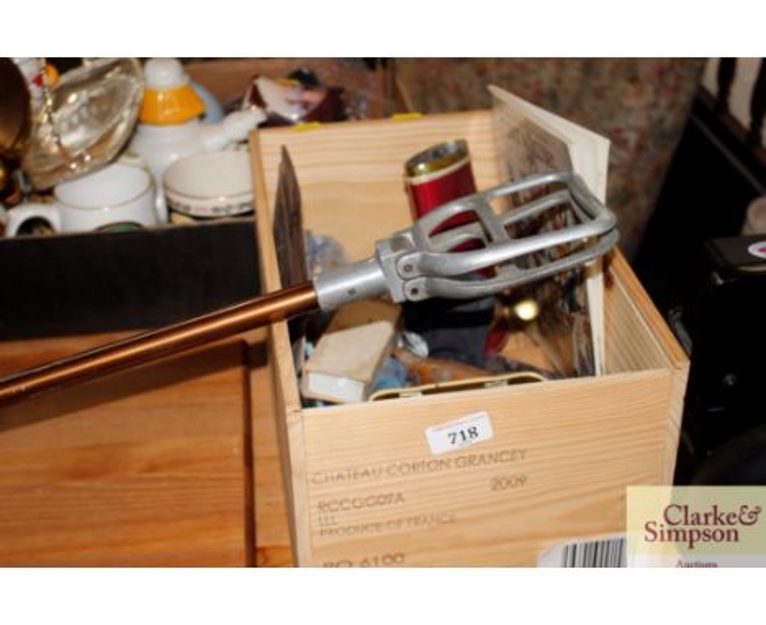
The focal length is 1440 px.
(1) depth of point (441,77)
Solution: ~1.97 meters
(2) Is the red metal canister seen at (439,180) nearer to the camera than the metal hardware piece seen at (498,247), or the other way round?
Solution: the metal hardware piece
(3) Need to know if the wooden wine crate seen at (532,426) is further from the camera than the white ceramic cup seen at (208,185). Yes or no?
Solution: no
(4) How far apart, point to point, are the metal hardware piece seen at (498,247) and the red metal canister seen at (439,180)?
Solution: ~0.22 meters
(5) If I'm looking through this camera, how far away is point (100,496)?
Solution: ~1.23 meters
(6) distance from camera to point (166,257)?
Solution: ~1.41 meters
